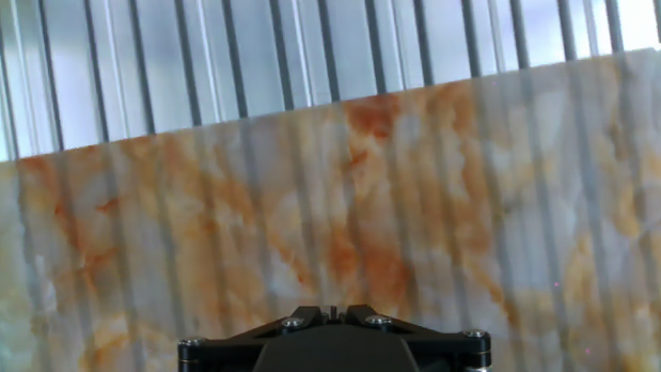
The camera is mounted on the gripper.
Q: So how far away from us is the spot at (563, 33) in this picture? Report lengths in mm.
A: 400
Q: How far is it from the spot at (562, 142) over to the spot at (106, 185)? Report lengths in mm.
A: 383
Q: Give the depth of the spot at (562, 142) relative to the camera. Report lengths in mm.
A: 399
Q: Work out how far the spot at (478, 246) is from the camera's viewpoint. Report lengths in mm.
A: 402
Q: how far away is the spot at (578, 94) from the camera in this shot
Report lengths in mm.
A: 399
